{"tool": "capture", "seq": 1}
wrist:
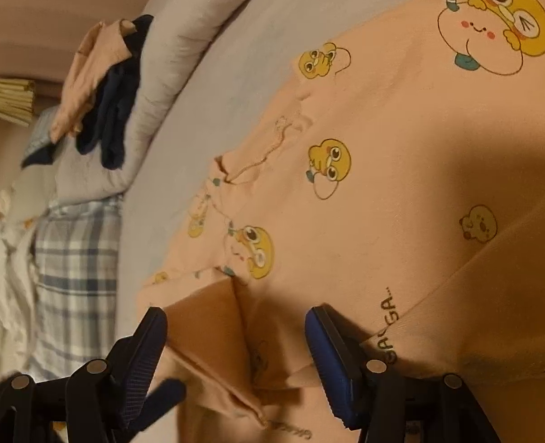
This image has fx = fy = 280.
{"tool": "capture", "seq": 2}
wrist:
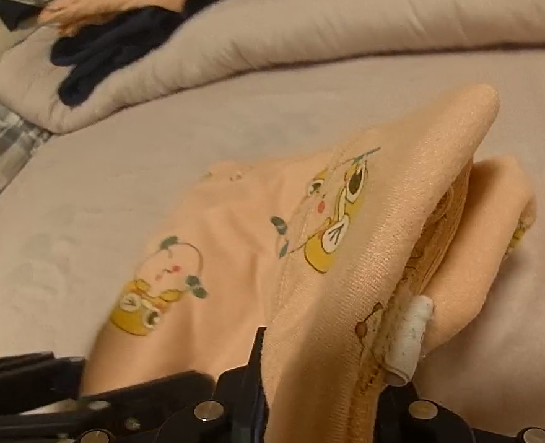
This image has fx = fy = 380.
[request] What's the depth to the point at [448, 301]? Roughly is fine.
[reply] About 10cm.
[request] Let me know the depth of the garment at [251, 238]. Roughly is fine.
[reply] About 17cm.
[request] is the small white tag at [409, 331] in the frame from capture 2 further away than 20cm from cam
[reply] No.
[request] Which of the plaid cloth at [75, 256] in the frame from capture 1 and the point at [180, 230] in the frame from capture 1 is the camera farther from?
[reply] The plaid cloth at [75, 256] in the frame from capture 1.
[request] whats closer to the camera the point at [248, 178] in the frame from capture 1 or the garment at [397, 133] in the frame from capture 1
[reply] The garment at [397, 133] in the frame from capture 1.
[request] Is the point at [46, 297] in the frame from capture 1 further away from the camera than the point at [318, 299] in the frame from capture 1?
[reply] Yes.
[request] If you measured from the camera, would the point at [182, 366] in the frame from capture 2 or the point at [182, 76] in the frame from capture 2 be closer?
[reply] The point at [182, 366] in the frame from capture 2.
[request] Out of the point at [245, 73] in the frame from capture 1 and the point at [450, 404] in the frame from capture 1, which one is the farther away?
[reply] The point at [245, 73] in the frame from capture 1.
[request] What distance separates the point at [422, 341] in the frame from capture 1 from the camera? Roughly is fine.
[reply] About 8cm.
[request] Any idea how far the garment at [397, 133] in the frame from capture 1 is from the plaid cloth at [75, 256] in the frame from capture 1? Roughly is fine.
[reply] About 74cm.
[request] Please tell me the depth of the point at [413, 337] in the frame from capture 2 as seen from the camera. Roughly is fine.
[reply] About 9cm.
